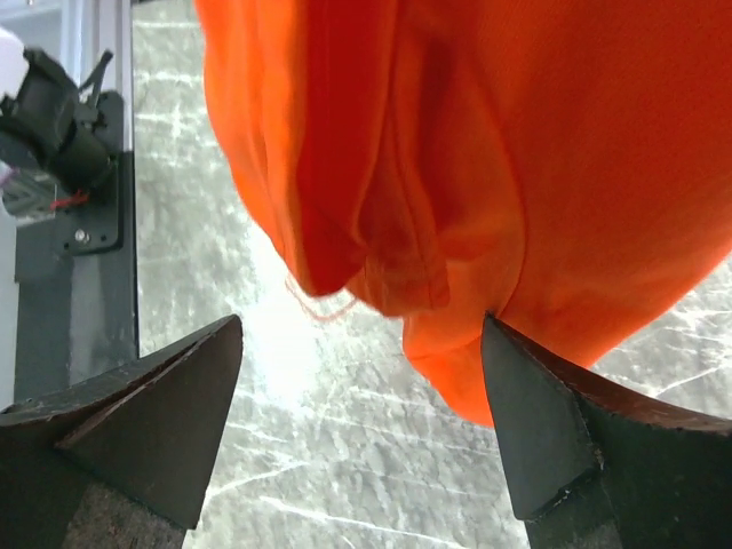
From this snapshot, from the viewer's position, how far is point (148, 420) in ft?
0.295

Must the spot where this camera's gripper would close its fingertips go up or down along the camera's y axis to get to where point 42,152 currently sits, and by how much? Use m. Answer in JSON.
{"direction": "up", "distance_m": 0.125}

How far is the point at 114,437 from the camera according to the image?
79mm

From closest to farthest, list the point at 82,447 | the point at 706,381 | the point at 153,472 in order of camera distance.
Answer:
the point at 82,447, the point at 153,472, the point at 706,381

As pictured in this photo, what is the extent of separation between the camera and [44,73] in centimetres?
37.6

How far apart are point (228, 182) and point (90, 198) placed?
149mm

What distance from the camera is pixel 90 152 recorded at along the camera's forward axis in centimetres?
45.9

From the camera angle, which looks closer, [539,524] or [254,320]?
[539,524]

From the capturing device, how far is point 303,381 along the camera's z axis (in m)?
0.411

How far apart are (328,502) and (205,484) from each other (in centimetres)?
29.3

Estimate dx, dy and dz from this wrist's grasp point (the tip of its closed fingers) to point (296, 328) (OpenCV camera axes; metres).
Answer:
(-0.069, 0.035, 0.277)

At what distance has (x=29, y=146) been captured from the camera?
15.16 inches

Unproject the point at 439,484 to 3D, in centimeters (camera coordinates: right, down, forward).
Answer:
(5.4, 17.8, 37.5)

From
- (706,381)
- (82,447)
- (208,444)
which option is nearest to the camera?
(82,447)

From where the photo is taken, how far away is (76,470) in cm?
6.9

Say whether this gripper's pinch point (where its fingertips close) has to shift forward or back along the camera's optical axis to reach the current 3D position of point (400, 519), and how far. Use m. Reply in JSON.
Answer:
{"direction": "forward", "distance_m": 0.220}

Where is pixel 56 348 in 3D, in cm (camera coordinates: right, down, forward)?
(-31.2, 7.5, 43.6)

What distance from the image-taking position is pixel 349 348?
16.40 inches

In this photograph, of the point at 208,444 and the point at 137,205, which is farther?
the point at 137,205

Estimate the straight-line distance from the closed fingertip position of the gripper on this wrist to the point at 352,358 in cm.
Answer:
27.2

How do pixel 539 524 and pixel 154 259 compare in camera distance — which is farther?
pixel 154 259

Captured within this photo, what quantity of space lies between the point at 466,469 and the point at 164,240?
1.208ft

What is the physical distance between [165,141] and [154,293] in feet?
0.588

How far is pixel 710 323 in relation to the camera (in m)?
0.397

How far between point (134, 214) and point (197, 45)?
0.228 metres

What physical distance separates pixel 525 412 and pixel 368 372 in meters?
0.313

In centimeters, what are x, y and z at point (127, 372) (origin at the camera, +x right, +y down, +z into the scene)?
(-5.4, 2.2, 9.7)
